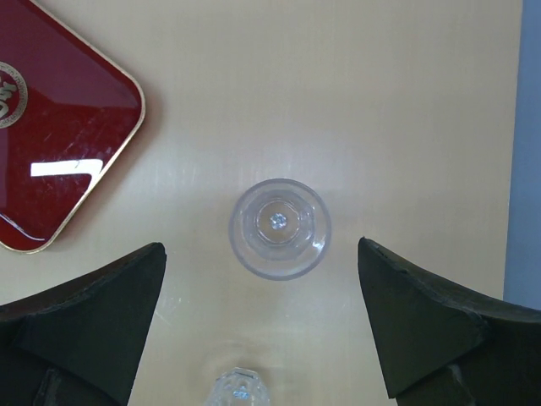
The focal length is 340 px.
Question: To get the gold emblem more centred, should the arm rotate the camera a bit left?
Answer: yes

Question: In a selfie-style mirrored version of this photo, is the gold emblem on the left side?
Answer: no

